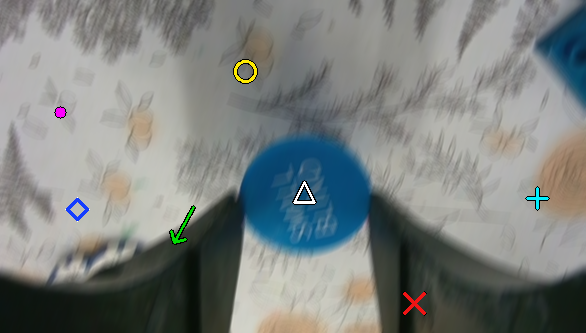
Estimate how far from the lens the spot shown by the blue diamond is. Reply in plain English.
Around 7.5 inches.
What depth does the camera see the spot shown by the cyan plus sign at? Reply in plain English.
Close to 6.8 inches.
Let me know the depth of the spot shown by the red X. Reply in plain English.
Roughly 3.3 inches.
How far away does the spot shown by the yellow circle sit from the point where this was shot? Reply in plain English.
Around 6.1 inches.
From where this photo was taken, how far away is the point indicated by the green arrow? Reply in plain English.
Roughly 3.8 inches from the viewpoint.
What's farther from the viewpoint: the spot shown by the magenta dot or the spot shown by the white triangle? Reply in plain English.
I'd go with the spot shown by the magenta dot.
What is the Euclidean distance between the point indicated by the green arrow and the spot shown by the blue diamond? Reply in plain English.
About 4.7 inches, straight-line.
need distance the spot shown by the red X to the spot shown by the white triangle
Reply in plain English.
approx 2.6 inches
